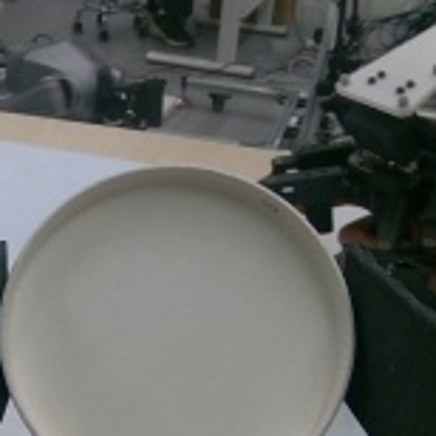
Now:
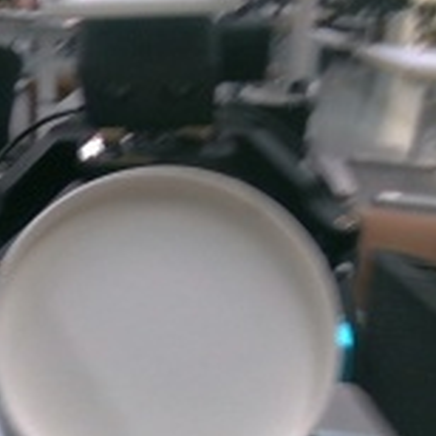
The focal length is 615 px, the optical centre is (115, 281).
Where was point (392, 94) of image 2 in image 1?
out of view
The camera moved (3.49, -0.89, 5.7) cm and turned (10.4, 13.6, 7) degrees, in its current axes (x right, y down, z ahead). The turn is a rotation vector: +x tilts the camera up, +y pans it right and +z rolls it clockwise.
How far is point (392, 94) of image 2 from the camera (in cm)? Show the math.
In image 1: out of view, so can't triangulate
Depth ≈ 400.8 cm
